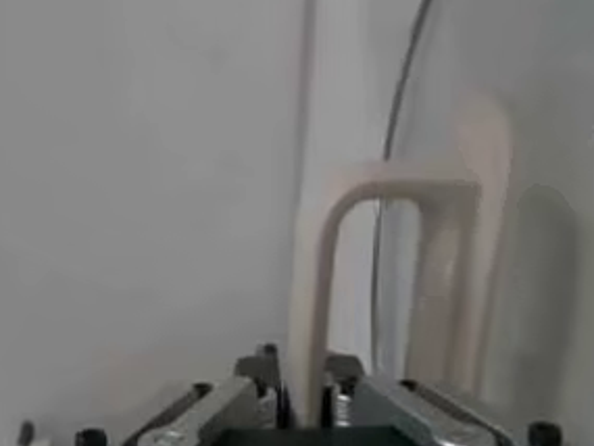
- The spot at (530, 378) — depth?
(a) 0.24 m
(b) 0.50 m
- (a) 0.24 m
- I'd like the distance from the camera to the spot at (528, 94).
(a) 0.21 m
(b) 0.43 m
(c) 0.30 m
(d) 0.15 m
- (a) 0.21 m
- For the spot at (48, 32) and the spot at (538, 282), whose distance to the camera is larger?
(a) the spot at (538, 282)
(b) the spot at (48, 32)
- (b) the spot at (48, 32)
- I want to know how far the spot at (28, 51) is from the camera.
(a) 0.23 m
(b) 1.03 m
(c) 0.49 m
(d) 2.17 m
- (c) 0.49 m
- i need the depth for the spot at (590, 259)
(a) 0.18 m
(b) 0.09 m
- (a) 0.18 m
